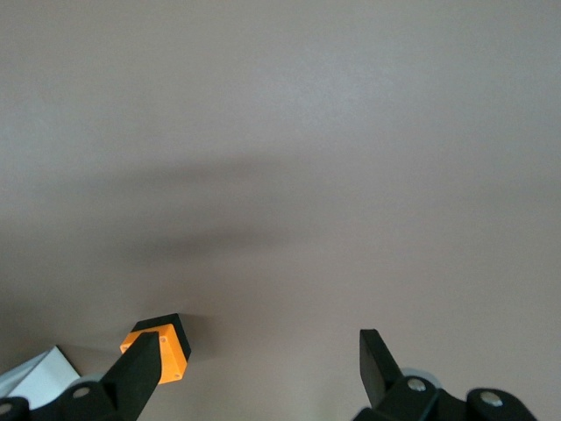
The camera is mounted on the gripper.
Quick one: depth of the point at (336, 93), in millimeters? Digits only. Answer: 470
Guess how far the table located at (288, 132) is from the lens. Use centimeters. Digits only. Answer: 48.1
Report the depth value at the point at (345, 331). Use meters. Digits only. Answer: 0.563
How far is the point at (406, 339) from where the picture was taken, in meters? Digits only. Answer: 0.569
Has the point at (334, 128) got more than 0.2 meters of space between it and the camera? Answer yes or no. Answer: Yes.
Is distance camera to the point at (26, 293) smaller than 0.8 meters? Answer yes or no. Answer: Yes.
